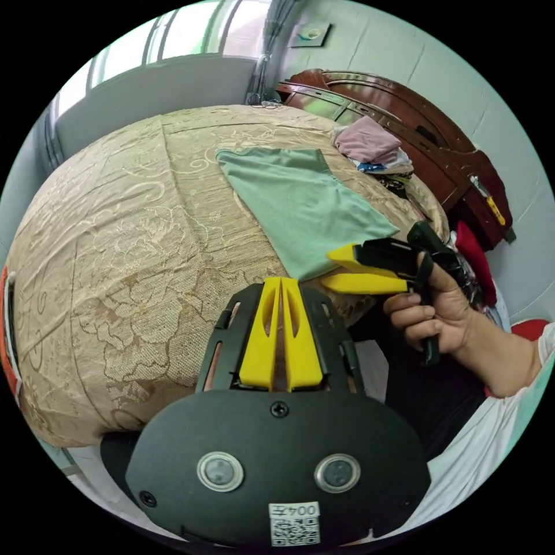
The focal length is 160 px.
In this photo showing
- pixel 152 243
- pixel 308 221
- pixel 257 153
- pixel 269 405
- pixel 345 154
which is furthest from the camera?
pixel 345 154

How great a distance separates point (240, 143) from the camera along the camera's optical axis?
0.47 meters

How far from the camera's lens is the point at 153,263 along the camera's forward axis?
8.17 inches

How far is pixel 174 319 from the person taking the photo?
0.18m

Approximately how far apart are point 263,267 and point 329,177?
0.37 metres

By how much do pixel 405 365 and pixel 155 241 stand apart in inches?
22.24

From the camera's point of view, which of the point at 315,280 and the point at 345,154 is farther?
the point at 345,154

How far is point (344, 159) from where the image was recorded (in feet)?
2.07

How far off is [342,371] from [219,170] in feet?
1.58

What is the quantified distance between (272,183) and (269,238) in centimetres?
17.6

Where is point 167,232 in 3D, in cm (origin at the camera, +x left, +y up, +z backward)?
(19.3, 8.8, -23.7)

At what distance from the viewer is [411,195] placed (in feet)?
2.00

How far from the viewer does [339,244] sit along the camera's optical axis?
28.1 cm

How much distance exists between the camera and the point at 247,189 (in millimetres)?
315

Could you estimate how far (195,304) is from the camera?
0.19m

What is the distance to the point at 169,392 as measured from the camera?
14.4 cm

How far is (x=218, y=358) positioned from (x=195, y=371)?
136 millimetres

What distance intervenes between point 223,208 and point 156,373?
0.29 m

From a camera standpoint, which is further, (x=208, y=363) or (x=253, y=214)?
(x=253, y=214)

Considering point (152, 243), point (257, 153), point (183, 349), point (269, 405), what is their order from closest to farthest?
point (269, 405), point (183, 349), point (152, 243), point (257, 153)

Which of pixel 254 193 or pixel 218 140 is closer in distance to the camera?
pixel 254 193

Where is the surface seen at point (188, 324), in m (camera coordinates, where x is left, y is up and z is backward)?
(0.112, -0.052, -0.181)

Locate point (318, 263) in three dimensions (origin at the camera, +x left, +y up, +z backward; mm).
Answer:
(-62, 29, -250)
